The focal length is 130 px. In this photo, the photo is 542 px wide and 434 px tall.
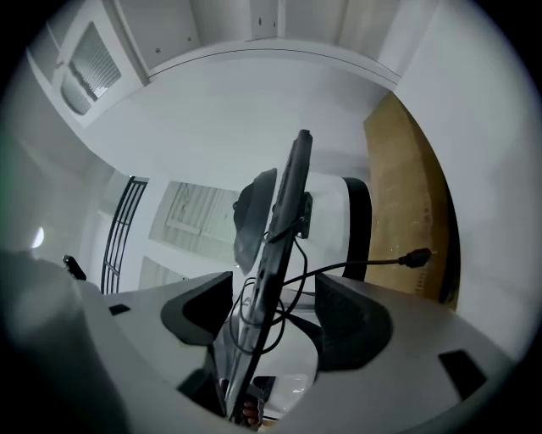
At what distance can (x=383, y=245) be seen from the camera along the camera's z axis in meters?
0.21

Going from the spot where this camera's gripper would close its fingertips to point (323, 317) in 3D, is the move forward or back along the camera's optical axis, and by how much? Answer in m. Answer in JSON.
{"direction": "back", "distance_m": 0.039}

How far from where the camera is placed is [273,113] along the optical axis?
420mm

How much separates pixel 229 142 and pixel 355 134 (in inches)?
23.88

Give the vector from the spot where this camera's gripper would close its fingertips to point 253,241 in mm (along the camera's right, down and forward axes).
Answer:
(-53, 34, 296)

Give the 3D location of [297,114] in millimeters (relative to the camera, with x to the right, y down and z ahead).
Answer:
(94, -371, 403)

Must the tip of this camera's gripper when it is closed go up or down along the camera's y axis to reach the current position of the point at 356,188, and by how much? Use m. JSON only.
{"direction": "up", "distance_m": 0.154}

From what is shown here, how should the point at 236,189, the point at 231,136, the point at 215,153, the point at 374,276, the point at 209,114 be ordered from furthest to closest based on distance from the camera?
the point at 236,189
the point at 215,153
the point at 231,136
the point at 209,114
the point at 374,276

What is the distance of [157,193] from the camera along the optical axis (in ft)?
4.35

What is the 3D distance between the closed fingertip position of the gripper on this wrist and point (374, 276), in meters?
0.25

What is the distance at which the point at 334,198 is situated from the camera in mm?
429

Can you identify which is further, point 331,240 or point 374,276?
point 331,240

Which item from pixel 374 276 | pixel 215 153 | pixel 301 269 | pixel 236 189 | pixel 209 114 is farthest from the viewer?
pixel 236 189

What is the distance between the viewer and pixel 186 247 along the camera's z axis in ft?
7.12

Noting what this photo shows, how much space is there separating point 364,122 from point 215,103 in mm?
567

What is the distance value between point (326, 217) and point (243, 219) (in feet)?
0.92

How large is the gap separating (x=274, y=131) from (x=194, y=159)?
68.4 centimetres

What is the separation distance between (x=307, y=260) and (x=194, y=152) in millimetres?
931

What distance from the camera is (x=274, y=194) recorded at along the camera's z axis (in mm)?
448

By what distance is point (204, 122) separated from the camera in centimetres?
50.0

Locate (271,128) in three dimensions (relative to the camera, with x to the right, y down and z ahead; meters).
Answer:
(-0.004, -0.369, 0.496)

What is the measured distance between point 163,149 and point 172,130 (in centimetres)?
30.4

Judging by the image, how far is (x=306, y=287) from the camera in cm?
38.6

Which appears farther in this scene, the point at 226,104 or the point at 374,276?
the point at 226,104

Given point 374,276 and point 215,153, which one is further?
point 215,153

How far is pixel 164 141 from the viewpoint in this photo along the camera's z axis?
0.66 meters

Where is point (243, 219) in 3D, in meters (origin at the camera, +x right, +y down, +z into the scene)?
(-0.099, 0.020, 0.433)
